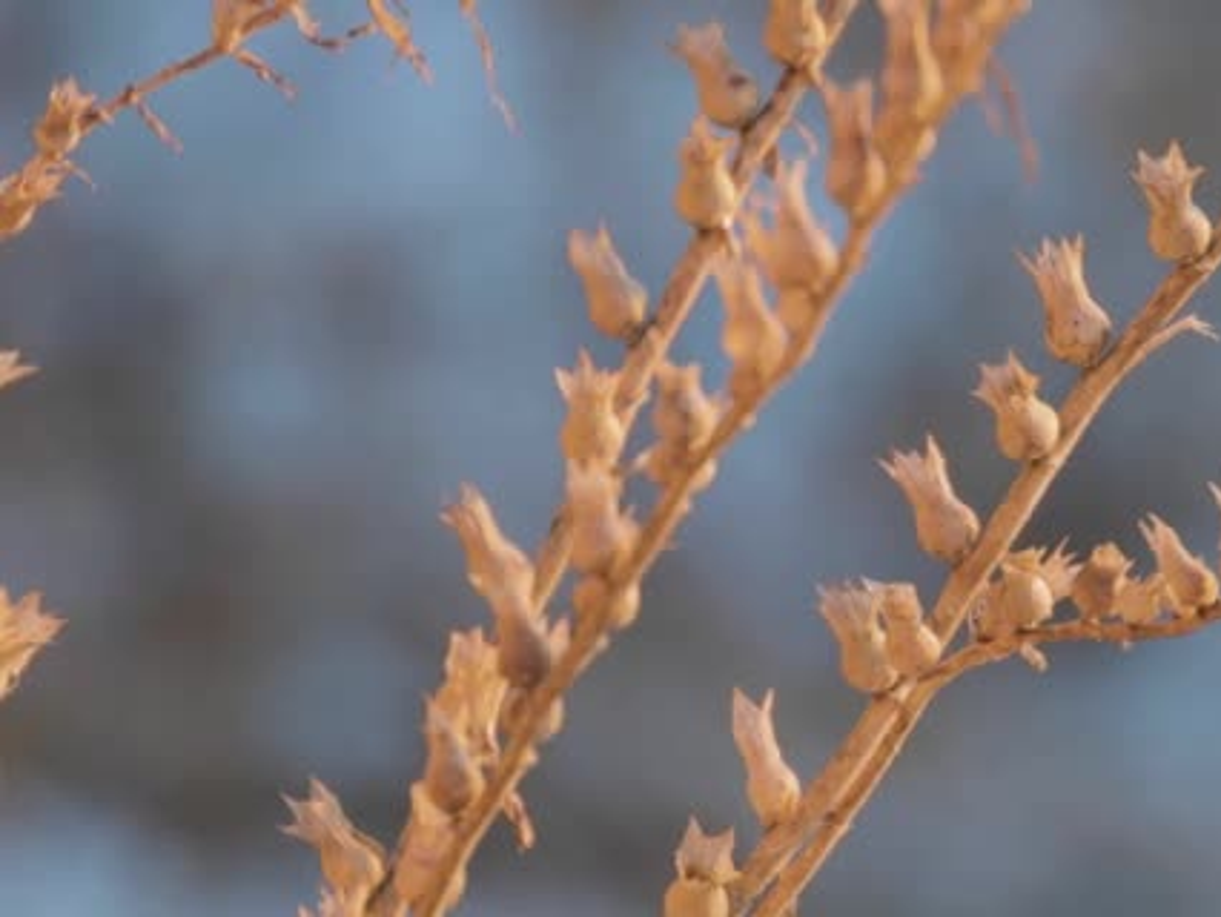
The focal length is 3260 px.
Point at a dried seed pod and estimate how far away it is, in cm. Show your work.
Location: (763, 760)
Edges: (740, 692), (781, 823)
Size in pixels = √((781 − 740)² + (823 − 692)²) = 137 px
Real size ≈ 2.1 cm
Distance = focal length × real size ÷ size in pixels = 3260 × 2.1 ÷ 137 = 50.0 cm
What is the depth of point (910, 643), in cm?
48.8
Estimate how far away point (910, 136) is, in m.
0.41
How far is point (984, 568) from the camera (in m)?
0.50
